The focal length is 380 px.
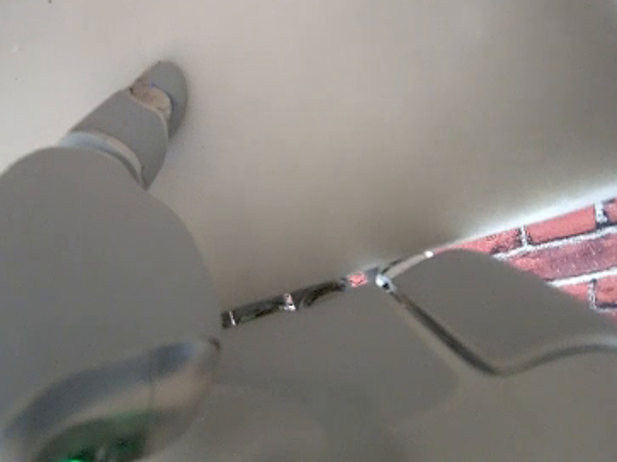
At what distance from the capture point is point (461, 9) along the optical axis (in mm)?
126

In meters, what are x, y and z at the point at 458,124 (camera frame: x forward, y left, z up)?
(0.124, -0.041, 0.028)

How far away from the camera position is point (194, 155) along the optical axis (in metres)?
0.12

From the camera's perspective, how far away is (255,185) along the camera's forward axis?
0.12 meters

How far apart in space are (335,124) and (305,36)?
29 millimetres

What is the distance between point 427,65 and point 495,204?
0.138 feet

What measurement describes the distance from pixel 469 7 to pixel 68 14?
13.8cm

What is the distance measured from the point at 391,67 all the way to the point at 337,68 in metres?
0.02

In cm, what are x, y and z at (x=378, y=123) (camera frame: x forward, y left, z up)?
(12.4, -1.9, 3.0)

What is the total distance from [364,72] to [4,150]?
135 millimetres

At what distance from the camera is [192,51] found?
12.6cm

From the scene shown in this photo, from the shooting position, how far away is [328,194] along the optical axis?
12.2cm

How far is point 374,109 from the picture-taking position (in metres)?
0.12

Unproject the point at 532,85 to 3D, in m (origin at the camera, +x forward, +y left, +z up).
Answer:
(0.125, -0.060, 0.038)

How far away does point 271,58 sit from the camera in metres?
0.12

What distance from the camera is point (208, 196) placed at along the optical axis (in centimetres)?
12.1

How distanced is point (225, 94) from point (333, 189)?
46 millimetres

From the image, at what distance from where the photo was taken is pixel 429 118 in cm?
12.4
